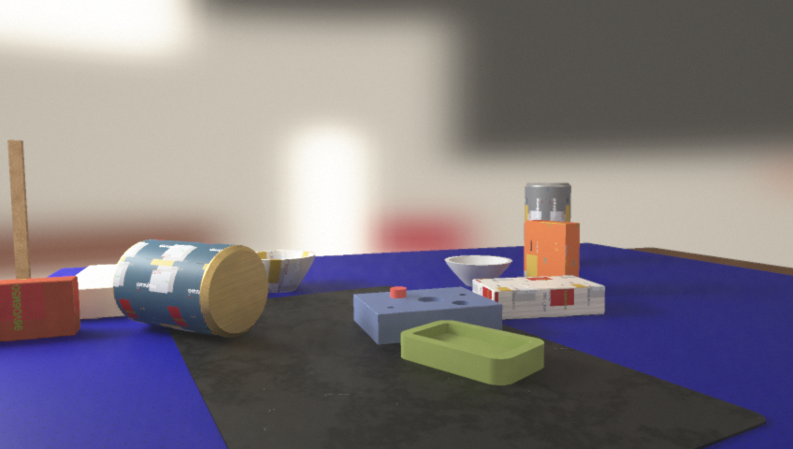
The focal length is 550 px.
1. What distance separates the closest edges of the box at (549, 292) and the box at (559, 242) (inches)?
0.5in
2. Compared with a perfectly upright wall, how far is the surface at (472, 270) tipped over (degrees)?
38 deg
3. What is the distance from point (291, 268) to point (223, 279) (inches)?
7.5in
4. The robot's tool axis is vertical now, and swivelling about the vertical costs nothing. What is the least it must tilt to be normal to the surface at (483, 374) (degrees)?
90 deg
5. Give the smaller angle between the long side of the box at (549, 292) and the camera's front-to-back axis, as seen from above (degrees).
79 deg
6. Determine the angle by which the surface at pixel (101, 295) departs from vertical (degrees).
0 deg
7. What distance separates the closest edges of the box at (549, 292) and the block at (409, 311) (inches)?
0.6in
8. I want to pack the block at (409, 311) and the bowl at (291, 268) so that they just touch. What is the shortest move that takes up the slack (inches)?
5.5in
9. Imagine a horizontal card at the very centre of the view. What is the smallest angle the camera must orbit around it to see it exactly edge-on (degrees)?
4 deg
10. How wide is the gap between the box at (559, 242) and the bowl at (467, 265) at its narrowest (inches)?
0.6in
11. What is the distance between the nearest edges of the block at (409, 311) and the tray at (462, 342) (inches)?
0.3in
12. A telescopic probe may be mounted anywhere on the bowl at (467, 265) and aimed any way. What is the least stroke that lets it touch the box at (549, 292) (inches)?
2.6in
